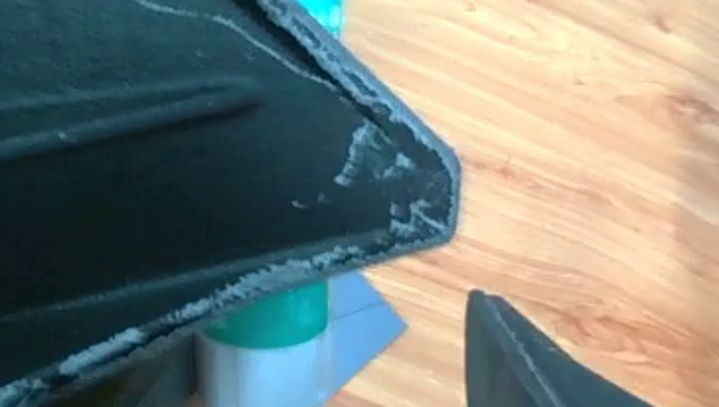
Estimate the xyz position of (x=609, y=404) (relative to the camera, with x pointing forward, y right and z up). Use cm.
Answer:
(9.6, 2.8, -2.3)

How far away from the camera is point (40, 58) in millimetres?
78

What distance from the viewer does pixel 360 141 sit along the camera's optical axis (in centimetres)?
10.0

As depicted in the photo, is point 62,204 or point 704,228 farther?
point 704,228

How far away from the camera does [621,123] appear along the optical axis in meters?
0.582

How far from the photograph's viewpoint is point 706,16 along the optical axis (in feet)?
2.111

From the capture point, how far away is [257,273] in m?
0.097

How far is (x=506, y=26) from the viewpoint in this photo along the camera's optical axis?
23.28 inches

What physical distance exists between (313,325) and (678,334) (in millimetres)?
465

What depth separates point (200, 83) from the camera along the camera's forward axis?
87 mm

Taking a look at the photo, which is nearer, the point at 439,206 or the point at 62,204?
the point at 62,204

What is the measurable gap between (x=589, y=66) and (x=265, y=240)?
0.535 m

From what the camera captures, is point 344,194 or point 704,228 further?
point 704,228

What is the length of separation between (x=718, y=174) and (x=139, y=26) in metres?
0.569

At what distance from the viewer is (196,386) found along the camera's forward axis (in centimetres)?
12.1

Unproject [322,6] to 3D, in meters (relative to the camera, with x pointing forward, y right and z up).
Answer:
(0.101, -0.004, 0.023)

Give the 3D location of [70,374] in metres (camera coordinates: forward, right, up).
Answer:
(0.082, -0.028, -0.017)

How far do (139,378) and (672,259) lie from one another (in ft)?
1.642

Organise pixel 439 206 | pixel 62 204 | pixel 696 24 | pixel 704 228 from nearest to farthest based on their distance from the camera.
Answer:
pixel 62 204, pixel 439 206, pixel 704 228, pixel 696 24

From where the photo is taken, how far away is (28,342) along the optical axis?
0.271 feet

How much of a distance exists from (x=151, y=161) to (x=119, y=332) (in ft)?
0.059

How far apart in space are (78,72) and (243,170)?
0.021 m

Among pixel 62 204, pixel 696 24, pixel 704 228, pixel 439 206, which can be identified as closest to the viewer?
pixel 62 204
